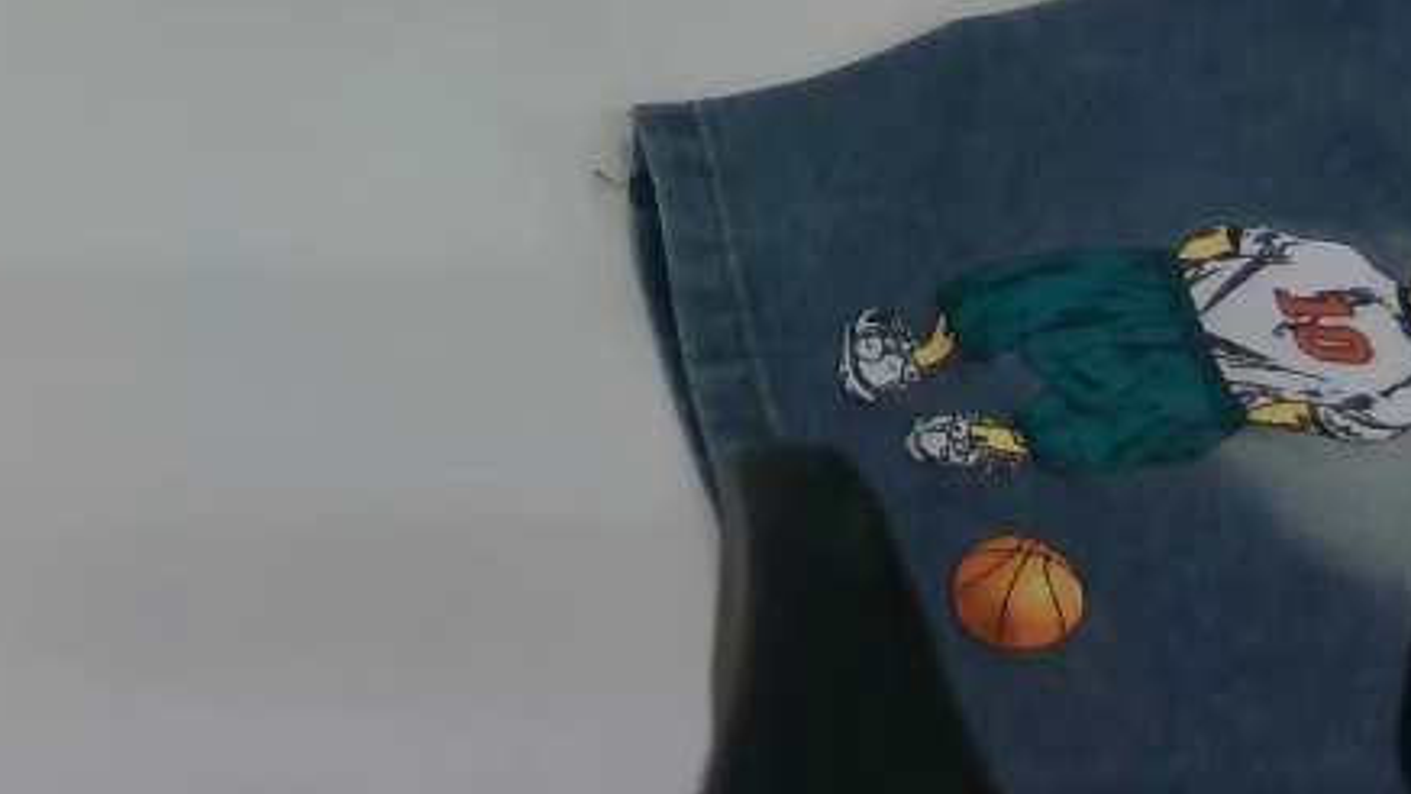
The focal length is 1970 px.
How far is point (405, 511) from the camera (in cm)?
46.7
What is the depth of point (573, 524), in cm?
46.5
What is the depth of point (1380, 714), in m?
0.12
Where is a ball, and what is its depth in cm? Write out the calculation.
Position in the image: (1025, 592)
Endpoints: (954, 592), (1083, 592)
Span in pixels = 1083 - 954 = 129 px
Physical span: about 2.8 cm
Depth = focal length * physical span / span in pixels = 1970 * 2.8 / 129 = 42.8 cm
